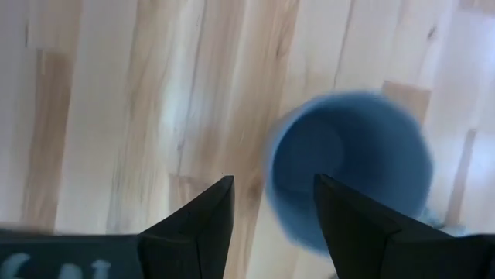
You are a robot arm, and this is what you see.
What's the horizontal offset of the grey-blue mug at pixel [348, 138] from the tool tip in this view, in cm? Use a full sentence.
To be in line with the grey-blue mug at pixel [348, 138], the fingertips should slide 7.3 cm to the right.

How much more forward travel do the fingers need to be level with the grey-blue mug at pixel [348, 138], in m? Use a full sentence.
The forward offset of the grey-blue mug at pixel [348, 138] from the gripper's fingertips along the approach axis is 0.105 m.

